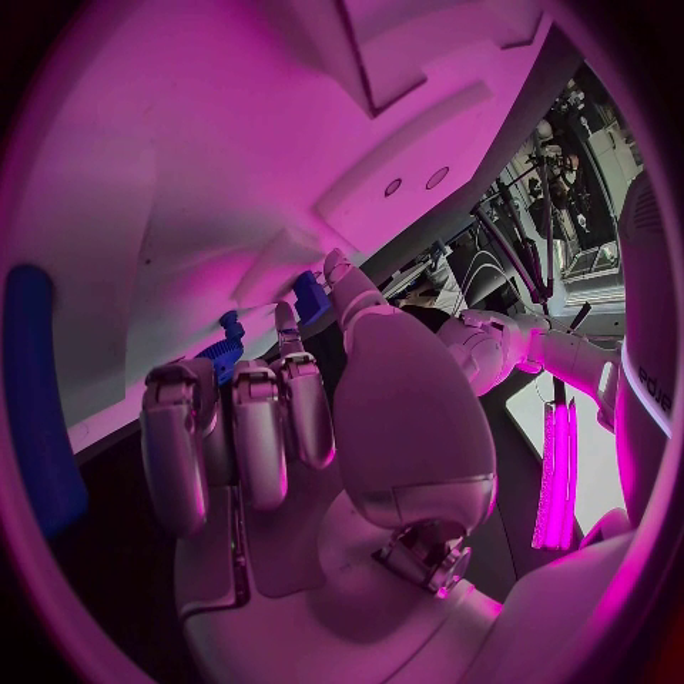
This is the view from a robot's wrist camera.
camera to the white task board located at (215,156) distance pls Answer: It's 0.038 m away.
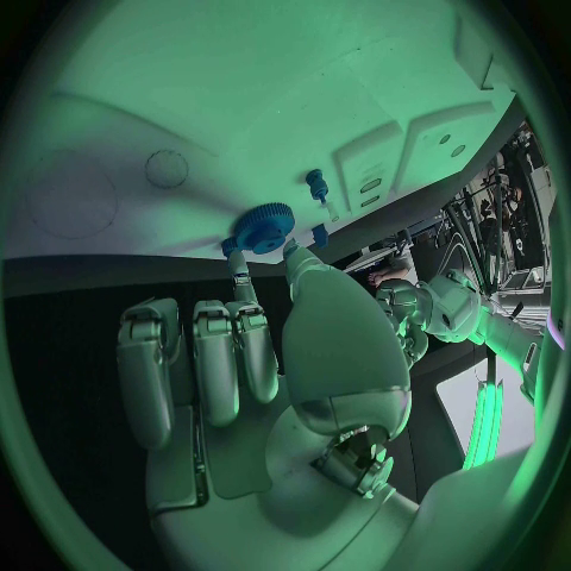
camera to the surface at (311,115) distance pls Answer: It's 0.064 m away.
